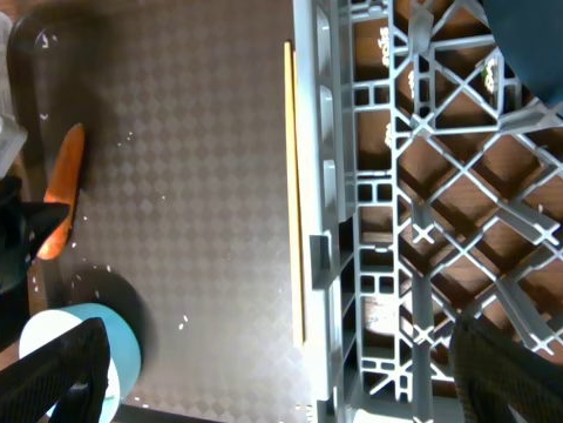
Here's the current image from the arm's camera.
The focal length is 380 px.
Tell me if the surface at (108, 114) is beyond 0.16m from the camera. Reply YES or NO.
YES
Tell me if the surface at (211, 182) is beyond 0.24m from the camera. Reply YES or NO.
YES
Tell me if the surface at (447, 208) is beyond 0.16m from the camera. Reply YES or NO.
YES
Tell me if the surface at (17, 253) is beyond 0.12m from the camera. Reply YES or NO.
YES
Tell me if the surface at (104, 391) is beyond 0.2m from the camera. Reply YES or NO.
NO
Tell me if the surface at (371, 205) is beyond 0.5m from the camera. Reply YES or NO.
NO
